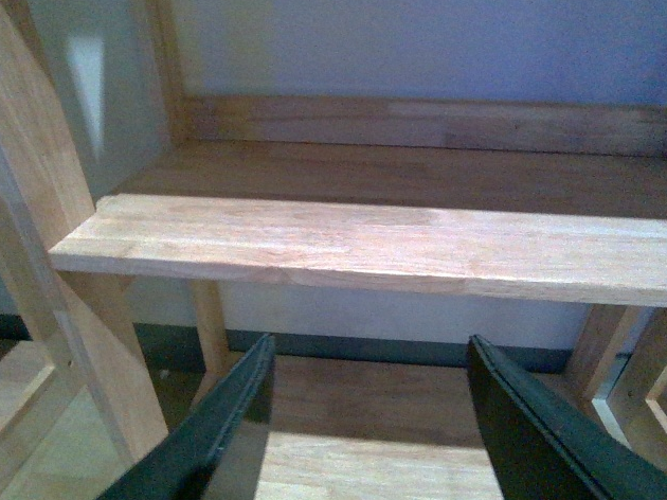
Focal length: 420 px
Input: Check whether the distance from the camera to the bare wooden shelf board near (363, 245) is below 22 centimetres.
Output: No
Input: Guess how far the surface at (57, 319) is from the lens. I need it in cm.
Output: 34.6
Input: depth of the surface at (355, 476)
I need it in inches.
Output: 22.7
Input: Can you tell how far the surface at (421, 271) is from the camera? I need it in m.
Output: 0.292
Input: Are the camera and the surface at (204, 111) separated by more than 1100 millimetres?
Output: No
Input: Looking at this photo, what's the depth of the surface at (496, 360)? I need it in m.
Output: 0.087
